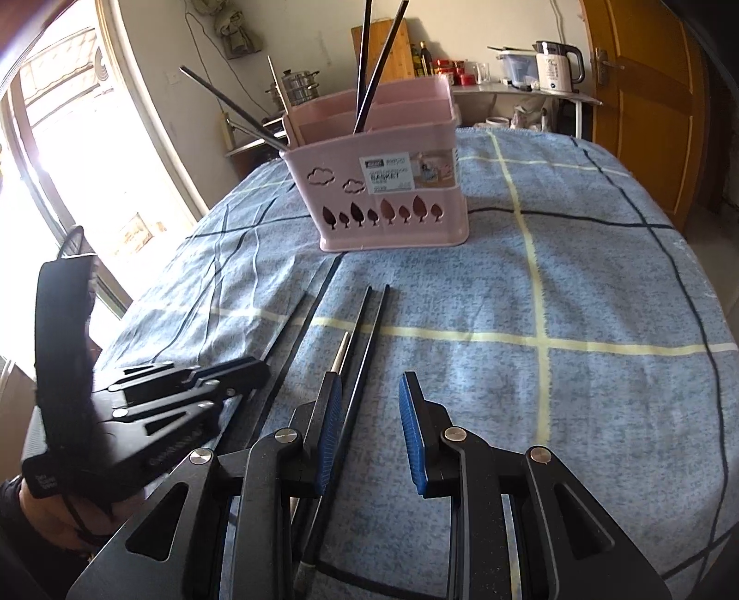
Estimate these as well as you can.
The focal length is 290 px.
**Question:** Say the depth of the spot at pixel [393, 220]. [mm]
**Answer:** 239 mm

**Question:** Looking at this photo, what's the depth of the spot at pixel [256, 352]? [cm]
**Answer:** 21.0 cm

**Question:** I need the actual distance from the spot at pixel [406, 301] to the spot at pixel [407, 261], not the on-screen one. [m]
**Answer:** 0.044 m

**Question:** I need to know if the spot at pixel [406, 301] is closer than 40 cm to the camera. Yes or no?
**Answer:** Yes

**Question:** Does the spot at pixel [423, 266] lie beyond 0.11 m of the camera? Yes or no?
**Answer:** Yes

